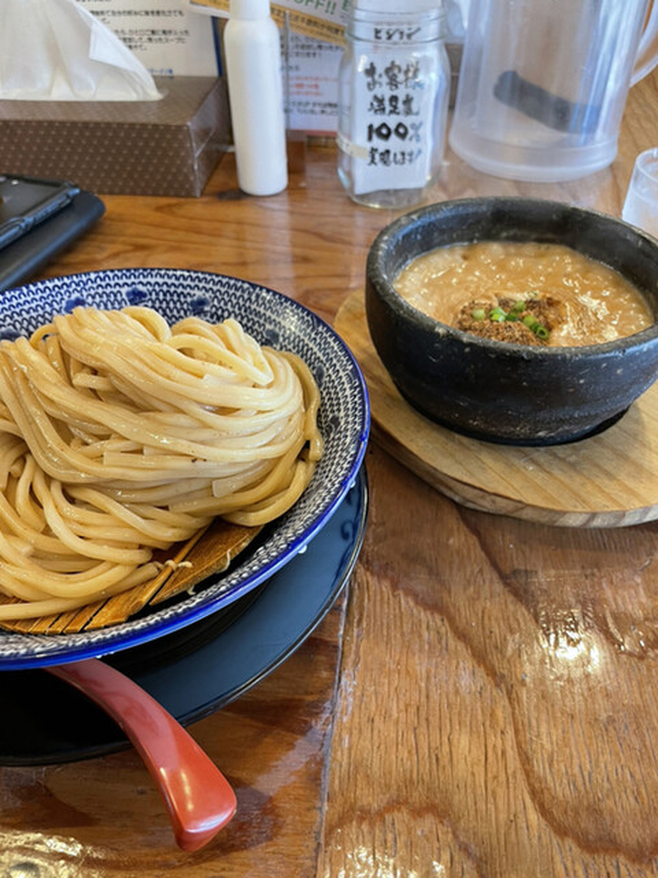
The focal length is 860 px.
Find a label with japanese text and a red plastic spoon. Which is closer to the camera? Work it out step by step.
Label with japanese text: at (391, 120), depth ~ 60.4 cm
Red plastic spoon: at (161, 752), depth ~ 29.2 cm
Comparison: 29.2 < 60.4
Closer to the camera: red plastic spoon
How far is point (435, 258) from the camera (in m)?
0.457
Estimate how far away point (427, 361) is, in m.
0.385
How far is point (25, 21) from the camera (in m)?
0.670
